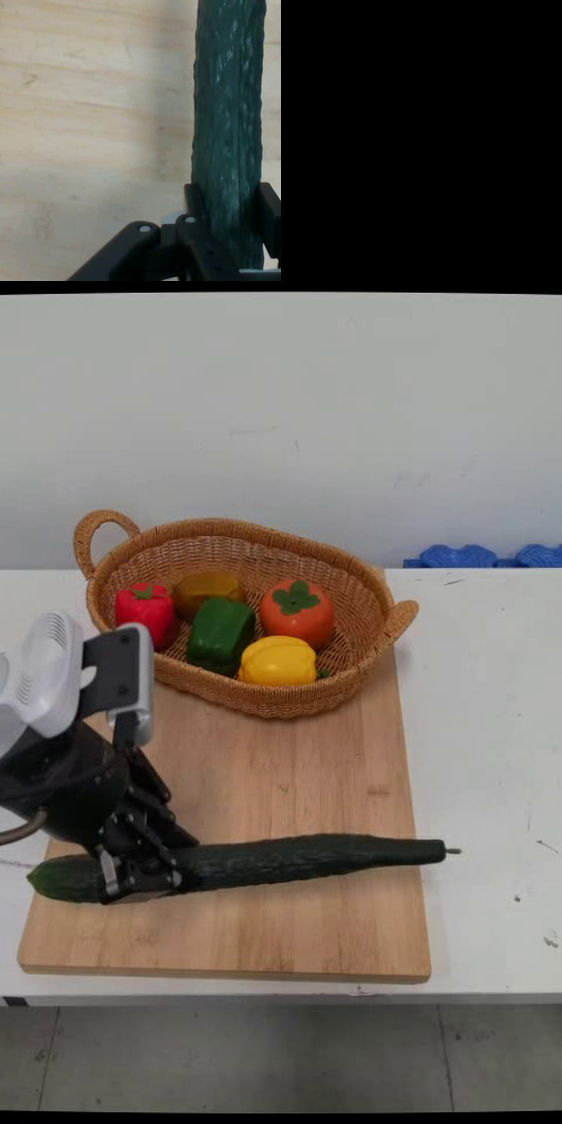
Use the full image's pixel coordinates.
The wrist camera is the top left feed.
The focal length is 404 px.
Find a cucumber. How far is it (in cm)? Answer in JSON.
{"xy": [228, 120], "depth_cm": 18.6}
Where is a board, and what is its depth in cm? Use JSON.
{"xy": [68, 133], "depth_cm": 28.5}
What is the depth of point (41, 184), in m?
0.277
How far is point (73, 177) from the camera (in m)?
0.279
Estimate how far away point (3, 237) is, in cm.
27.0
